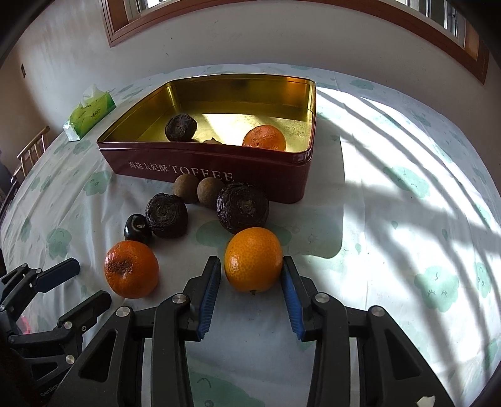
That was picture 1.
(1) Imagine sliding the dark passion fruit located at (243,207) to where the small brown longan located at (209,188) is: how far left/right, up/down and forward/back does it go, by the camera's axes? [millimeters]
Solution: 25 mm left, 14 mm up and 12 mm forward
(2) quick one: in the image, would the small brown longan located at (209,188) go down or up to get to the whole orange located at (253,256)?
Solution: Down
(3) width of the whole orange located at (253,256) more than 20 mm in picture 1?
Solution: Yes
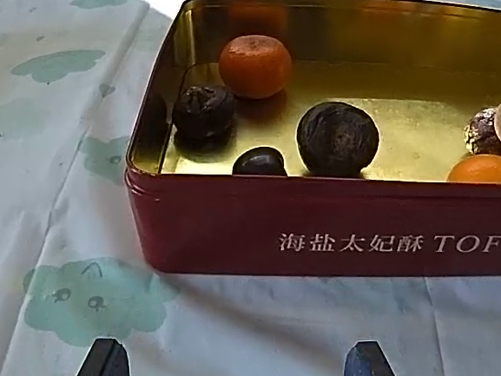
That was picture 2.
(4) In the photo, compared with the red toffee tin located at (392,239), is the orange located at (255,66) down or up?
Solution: Up
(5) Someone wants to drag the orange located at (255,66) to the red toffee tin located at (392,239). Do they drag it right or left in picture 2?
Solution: Right
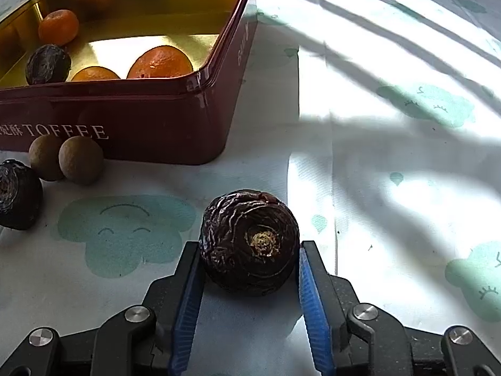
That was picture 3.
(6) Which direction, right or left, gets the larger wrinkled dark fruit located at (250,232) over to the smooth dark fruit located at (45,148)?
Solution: Left
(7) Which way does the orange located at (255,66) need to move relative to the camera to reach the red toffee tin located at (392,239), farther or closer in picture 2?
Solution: Closer
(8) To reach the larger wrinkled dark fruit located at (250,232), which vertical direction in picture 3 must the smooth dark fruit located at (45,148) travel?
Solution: Down
